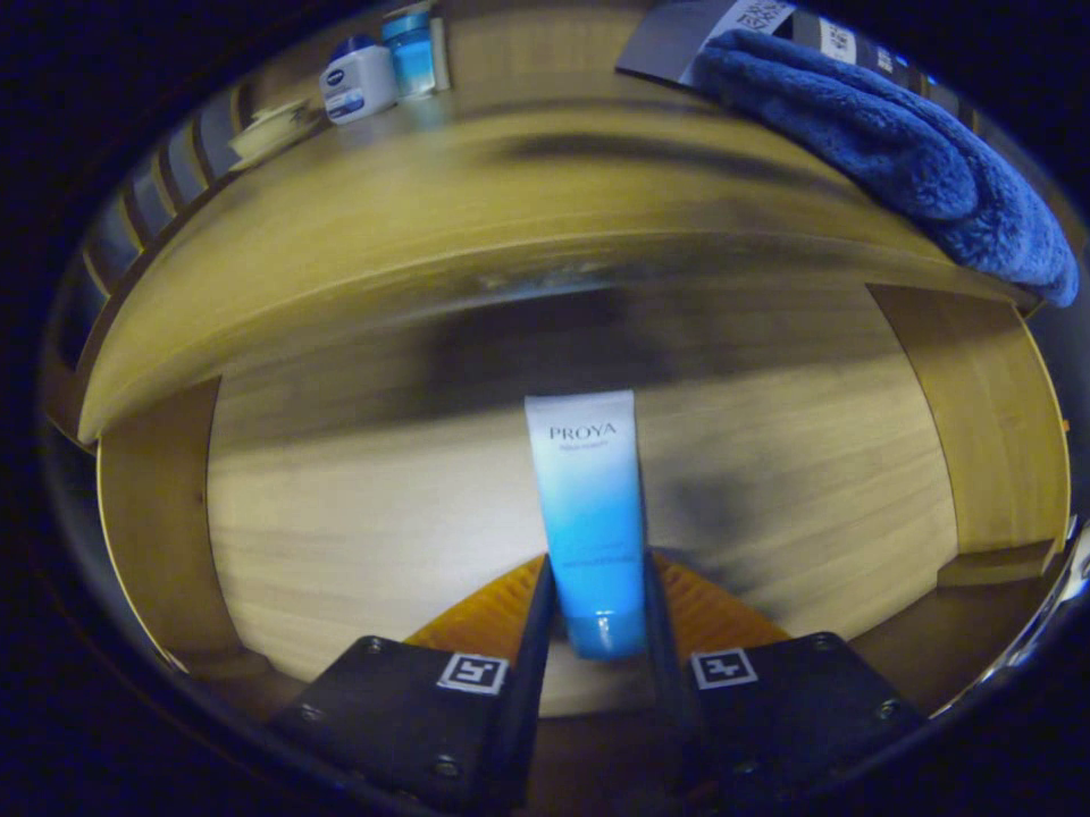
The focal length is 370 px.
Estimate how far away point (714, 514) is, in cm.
14.8
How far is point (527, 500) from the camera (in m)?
0.148
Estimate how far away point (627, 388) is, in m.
0.163
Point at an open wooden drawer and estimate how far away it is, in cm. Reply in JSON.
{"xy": [375, 511], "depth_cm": 14.2}
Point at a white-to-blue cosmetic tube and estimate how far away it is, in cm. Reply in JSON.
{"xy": [588, 511], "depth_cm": 12.2}
